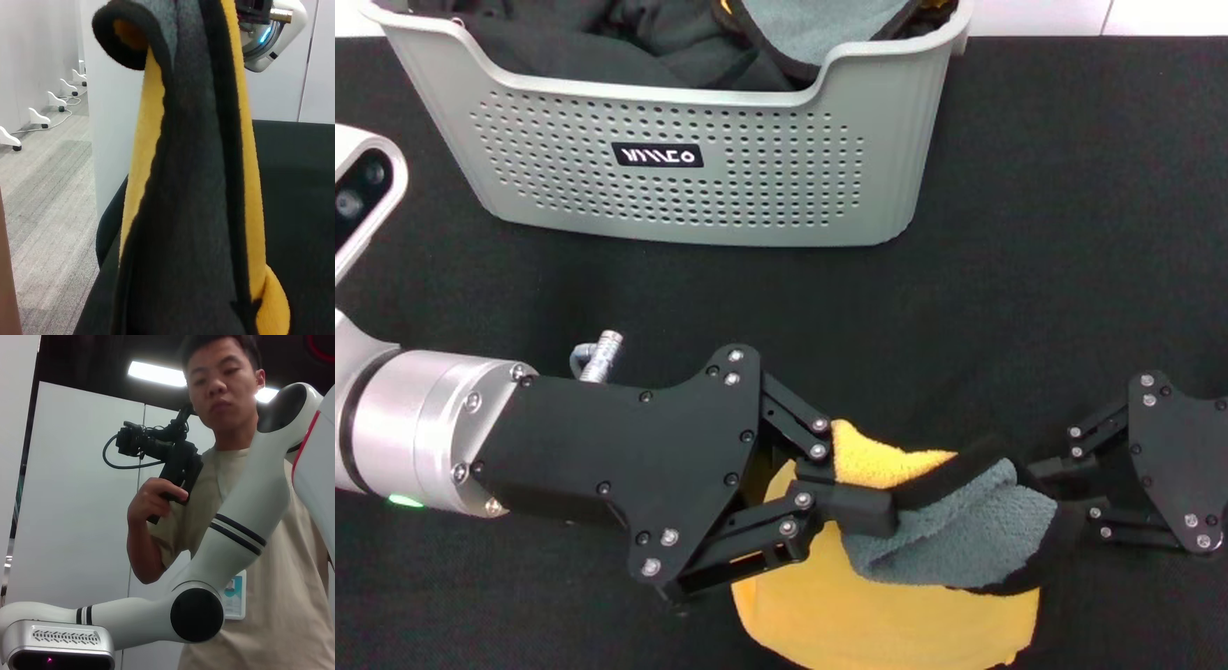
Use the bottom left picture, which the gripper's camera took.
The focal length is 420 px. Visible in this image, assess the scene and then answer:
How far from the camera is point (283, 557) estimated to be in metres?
0.753

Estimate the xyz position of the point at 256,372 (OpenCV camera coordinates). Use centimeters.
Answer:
(17.9, -26.3, 87.3)

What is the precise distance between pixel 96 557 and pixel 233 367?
66.9 cm

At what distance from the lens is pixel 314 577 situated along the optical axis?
2.504ft

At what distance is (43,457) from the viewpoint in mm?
1271

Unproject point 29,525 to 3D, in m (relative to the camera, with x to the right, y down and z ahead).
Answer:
(-0.390, 0.066, 1.191)

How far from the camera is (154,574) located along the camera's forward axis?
0.879m

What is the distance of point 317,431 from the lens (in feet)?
1.256

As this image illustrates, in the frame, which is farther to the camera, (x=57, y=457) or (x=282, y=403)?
(x=57, y=457)

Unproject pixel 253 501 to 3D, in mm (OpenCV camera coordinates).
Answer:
(106, -1, 532)

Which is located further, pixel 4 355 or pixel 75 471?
pixel 75 471

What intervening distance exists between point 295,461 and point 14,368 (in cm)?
67.2

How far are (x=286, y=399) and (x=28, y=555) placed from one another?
2.933 ft

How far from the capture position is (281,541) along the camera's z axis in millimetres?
758

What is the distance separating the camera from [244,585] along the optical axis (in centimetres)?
75.8

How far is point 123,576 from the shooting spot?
4.062 ft

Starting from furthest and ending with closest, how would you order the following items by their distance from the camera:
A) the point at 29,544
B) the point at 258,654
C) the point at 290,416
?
the point at 29,544, the point at 258,654, the point at 290,416

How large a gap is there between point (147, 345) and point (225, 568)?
9.963 ft

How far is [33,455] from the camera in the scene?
4.142ft

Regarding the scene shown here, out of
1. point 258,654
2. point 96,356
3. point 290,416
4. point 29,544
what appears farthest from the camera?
point 96,356

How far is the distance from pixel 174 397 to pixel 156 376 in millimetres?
580

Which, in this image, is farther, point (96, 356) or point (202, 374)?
point (96, 356)
